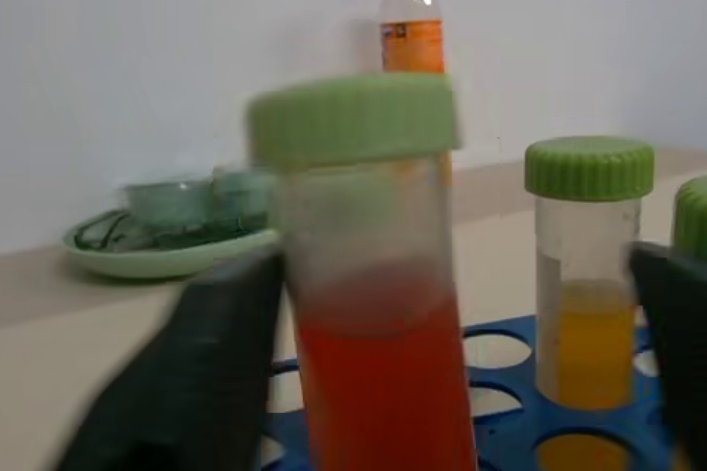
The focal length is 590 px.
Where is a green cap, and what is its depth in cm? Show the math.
Pixel: (594, 169)
Edge pixels: (525, 168), (654, 168)
Span in the image = 654 − 525 = 129 px
Real span ≈ 3.3 cm
Depth = focal length × real span ÷ span in the image = 590 × 3.3 ÷ 129 = 15.1 cm
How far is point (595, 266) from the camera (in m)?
0.160
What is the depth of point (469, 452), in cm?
10.4
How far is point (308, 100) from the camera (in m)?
0.085
